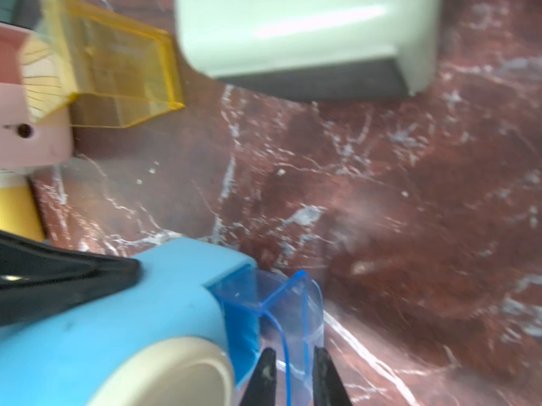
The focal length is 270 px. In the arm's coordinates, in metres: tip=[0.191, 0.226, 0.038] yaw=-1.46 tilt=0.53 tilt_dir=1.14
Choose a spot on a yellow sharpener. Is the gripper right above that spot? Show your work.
Yellow sharpener: at (97, 62)
Where the gripper would land: (322, 319)
Gap right in the picture ≈ -0.080 m
Gap up in the picture ≈ 0.100 m
Picture right, in the arm's axes = (cos(yaw), sin(yaw)) = (cos(-1.46), sin(-1.46)) = (0.111, -0.994)
Picture up, in the arm's axes = (-sin(yaw), cos(yaw)) = (0.994, 0.111)
Move = gap right * picture right + gap up * picture up = -0.080 * (0.111, -0.994) + 0.100 * (0.994, 0.111) = (0.091, 0.091) m
Target = tip + move = (0.191, 0.226) + (0.091, 0.091) = (0.282, 0.317) m
Distance to move = sqrt(0.091^2 + 0.091^2) = 0.129 m
Lined up (within 0.02 m)? 0.129 >= 0.02, so no
